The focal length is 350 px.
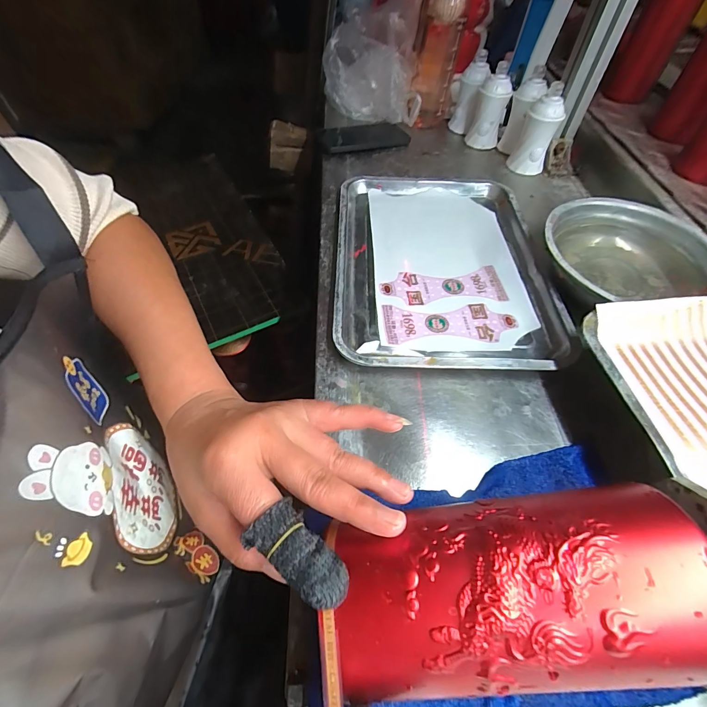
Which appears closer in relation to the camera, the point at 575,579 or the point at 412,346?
the point at 575,579

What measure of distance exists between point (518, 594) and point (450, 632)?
0.109ft

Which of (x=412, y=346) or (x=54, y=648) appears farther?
(x=412, y=346)

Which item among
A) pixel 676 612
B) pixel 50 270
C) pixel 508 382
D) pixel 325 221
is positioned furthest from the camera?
pixel 325 221

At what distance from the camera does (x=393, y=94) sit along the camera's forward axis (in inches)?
26.21

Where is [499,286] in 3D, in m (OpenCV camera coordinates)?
(0.181, -0.084, 0.438)

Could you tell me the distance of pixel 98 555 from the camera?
173mm

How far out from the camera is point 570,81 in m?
0.535

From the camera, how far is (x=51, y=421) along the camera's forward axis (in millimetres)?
177

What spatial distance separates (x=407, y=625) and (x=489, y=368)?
245mm

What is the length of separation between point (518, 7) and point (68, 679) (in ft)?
4.313

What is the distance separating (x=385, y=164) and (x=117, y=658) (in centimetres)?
67.9

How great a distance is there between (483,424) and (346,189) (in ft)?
1.297

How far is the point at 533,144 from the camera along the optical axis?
22.61 inches

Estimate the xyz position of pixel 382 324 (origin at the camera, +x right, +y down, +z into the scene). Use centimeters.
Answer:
(3.3, -3.3, 39.5)

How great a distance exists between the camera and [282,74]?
4.126 feet

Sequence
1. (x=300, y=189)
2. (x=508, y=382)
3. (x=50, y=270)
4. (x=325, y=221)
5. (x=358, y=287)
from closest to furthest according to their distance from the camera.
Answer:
(x=50, y=270), (x=508, y=382), (x=358, y=287), (x=325, y=221), (x=300, y=189)

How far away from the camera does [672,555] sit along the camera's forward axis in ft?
0.492

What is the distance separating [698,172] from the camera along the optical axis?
0.542 meters

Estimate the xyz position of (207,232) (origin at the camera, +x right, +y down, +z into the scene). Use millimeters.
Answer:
(-299, -247, 720)

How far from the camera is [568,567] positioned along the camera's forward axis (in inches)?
5.98

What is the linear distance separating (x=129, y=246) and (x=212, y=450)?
8.16 inches

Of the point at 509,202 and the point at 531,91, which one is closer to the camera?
the point at 509,202
